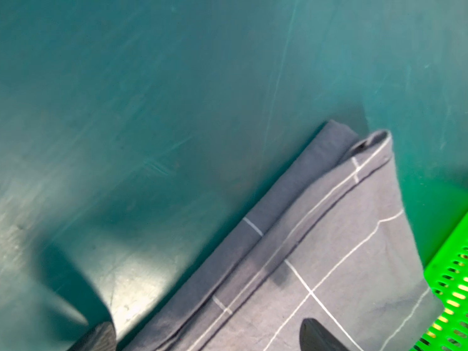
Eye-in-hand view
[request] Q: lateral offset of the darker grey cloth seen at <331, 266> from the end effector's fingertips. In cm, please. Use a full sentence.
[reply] With respect to the gripper tips, the lateral displacement of the darker grey cloth seen at <331, 266> is 7.2 cm right.
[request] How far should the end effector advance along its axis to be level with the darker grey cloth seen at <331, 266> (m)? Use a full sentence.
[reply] In the pointing direction, the distance still to close between the jaws and the darker grey cloth seen at <331, 266> is 0.029 m.
